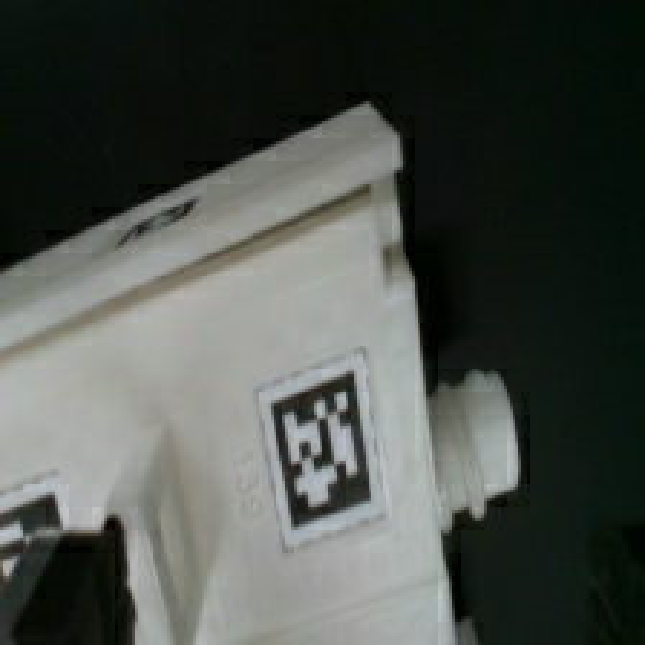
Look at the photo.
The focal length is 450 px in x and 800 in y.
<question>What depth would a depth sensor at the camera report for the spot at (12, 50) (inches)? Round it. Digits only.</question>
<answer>6</answer>
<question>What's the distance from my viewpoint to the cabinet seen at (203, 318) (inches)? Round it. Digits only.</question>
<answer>4</answer>
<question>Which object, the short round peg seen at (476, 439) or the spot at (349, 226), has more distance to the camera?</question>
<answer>short round peg seen at (476, 439)</answer>
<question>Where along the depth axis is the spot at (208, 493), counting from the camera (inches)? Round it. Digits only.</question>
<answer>4</answer>
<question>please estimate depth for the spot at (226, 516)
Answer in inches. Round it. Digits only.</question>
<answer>4</answer>
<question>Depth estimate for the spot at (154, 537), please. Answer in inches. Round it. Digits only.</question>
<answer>4</answer>
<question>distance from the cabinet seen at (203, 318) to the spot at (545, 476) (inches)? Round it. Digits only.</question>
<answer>5</answer>
